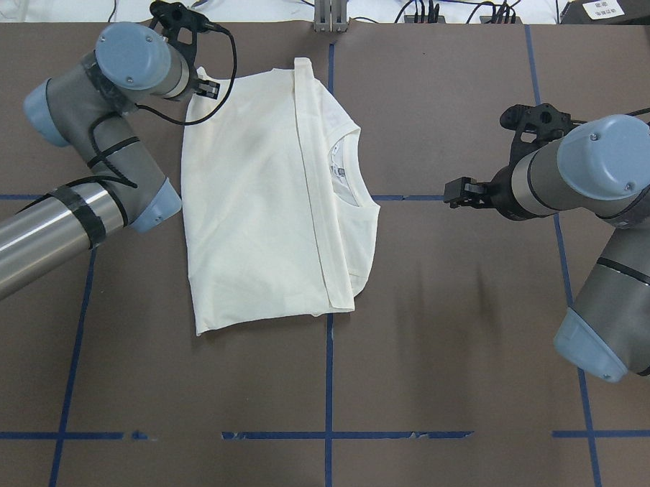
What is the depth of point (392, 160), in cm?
93.2
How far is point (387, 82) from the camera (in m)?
0.986
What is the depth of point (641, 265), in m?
0.489
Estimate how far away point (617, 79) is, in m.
0.994
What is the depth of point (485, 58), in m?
1.020
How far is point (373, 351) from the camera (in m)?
0.801
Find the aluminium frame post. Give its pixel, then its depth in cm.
(330, 16), 99.0 cm
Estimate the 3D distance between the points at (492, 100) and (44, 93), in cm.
75.6
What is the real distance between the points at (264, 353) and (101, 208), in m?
0.330
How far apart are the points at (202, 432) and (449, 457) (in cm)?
37.2
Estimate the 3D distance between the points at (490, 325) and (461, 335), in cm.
5.3
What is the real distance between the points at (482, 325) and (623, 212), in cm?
36.7
